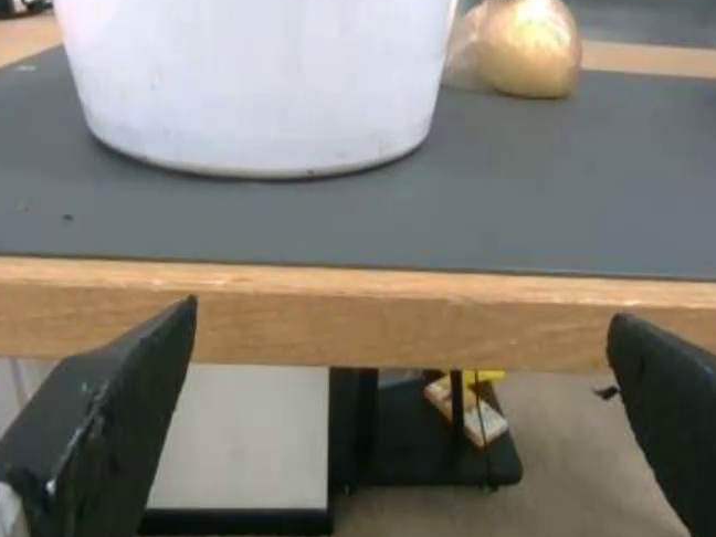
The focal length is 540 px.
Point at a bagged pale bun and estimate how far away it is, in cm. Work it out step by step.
Position in the image: (530, 38)
Opposite edges: (480, 37), (579, 37)
Size in the image = 579 - 480 = 99 px
Actual size ≈ 7.6 cm
Distance = focal length · actual size / size in the image = 540 · 7.6 / 99 = 41.5 cm
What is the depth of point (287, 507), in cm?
111.6
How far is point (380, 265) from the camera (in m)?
0.19
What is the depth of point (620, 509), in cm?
121.5
